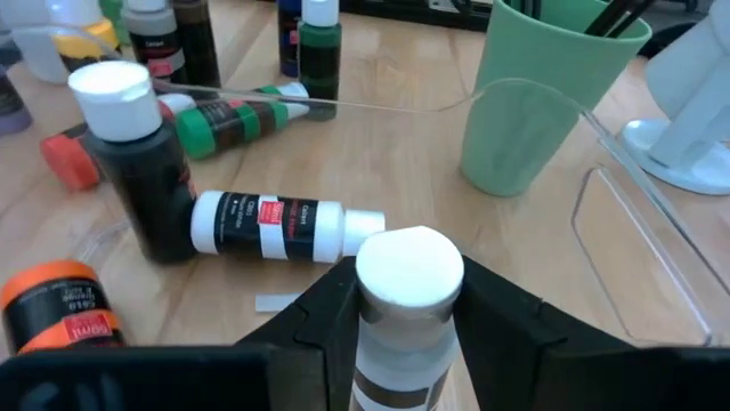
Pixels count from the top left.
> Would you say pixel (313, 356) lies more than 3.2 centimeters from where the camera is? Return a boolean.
true
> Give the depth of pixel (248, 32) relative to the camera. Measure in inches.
The camera is 16.9 inches from pixel (248, 32).
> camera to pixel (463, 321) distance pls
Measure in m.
Roughly 0.092 meters from the viewpoint.
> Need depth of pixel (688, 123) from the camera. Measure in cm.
I'd say 28.5 centimeters.
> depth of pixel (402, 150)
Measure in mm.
Approximately 308 millimeters.
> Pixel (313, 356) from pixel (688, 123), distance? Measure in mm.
That's roughly 357 millimeters.
